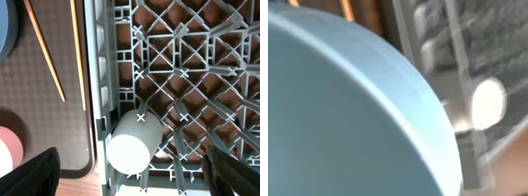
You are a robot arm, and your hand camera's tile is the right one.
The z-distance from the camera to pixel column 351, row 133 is 14 cm.
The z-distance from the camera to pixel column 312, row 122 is 15 cm.
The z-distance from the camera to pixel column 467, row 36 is 59 cm.
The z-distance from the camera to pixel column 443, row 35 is 41 cm.
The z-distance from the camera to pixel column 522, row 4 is 71 cm.
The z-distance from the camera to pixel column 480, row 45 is 61 cm.
